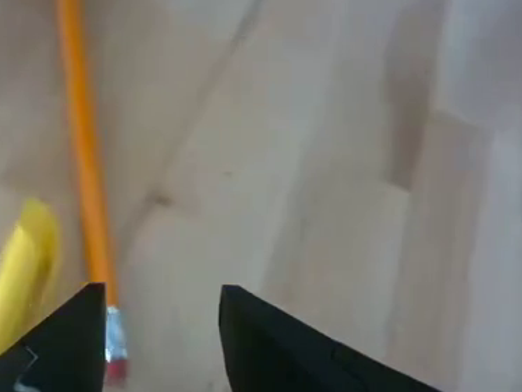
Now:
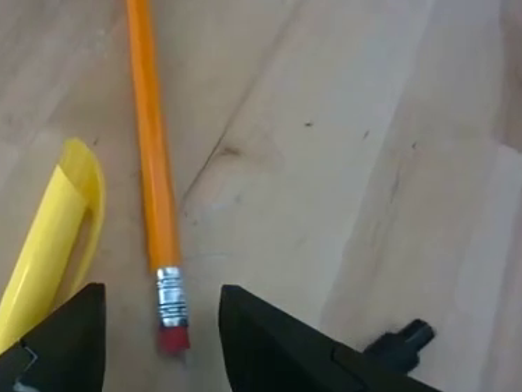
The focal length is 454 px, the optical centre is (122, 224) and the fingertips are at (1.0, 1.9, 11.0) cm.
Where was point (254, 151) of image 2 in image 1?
[181, 199]
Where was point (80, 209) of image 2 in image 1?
[37, 261]
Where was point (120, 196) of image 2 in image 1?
[66, 245]
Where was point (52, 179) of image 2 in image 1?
[12, 234]
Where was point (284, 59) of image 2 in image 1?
[205, 118]
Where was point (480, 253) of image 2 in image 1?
[371, 277]
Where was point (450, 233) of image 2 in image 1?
[346, 262]
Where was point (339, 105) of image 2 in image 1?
[253, 156]
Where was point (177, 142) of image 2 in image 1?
[114, 195]
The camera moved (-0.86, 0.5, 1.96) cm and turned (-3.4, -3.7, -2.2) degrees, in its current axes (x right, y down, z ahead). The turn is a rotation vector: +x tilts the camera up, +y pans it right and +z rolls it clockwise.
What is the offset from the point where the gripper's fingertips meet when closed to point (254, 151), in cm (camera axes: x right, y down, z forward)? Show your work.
In image 1: (181, 199)
Lens distortion: small
Without the rotation = (181, 199) rotated by (3.4, 3.7, 2.2) degrees = (213, 174)
Disparity in x = 213 - 254 = -41 px
Pixels from centre = 213 - 122 = 91 px
Depth = (focal length · move right - pixels from centre · move ahead) / disparity = (454 · (-0.86) - 91 · 1.96) / (-41) = (-390.44 - 178.36) / (-41) = -568.8 / (-41) = 13.9 cm
Right of the camera = (x - centre x) · depth / focal length = (254 - 122) · 13.9 / 454 = 4.0 cm
Down from the camera = (y - centre y) · depth / focal length = (151 - 224) · 13.9 / 454 = -2.2 cm
Offset = (right, down, depth) - fingertips = (4.0, -2.2, 13.9) - (1.0, 1.9, 11.0) = (3.0, -4.1, 2.9) cm
Between the fingers? no
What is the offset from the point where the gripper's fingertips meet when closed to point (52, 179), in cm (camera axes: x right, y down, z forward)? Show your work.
In image 1: (12, 234)
Lens distortion: small
Without the rotation = (12, 234) rotated by (3.4, 3.7, 2.2) degrees = (43, 203)
Disparity in y = 203 - 179 = 24 px
Pixels from centre = 203 - 224 = -21 px
Depth = (focal length · move down - pixels from centre · move ahead) / disparity = (454 · 0.5 - (-21) · 1.96) / 24 = (227 - (-41.16)) / 24 = 268.16 / 24 = 11.2 cm
Right of the camera = (x - centre x) · depth / focal length = (52 - 122) · 11.2 / 454 = -1.7 cm
Down from the camera = (y - centre y) · depth / focal length = (179 - 224) · 11.2 / 454 = -1.1 cm
Offset = (right, down, depth) - fingertips = (-1.7, -1.1, 11.2) - (1.0, 1.9, 11.0) = (-2.7, -3.0, 0.2) cm
Between the fingers? no
